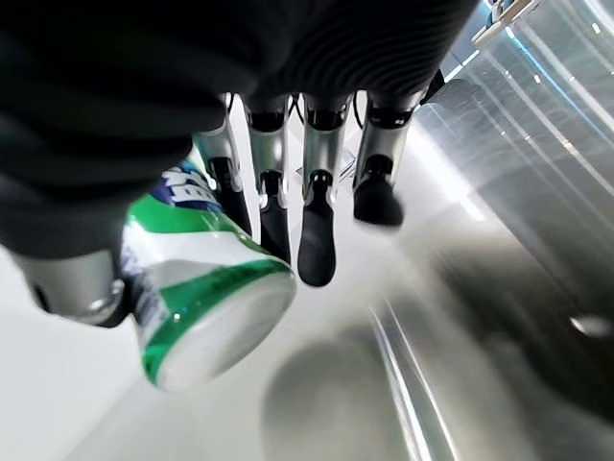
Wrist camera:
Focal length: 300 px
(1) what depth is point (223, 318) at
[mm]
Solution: 99 mm.
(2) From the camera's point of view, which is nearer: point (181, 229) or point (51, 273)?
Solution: Point (51, 273).
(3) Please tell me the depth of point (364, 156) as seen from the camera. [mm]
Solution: 129 mm.
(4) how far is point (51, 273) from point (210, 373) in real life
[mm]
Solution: 67 mm.
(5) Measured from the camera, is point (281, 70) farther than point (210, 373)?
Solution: No.
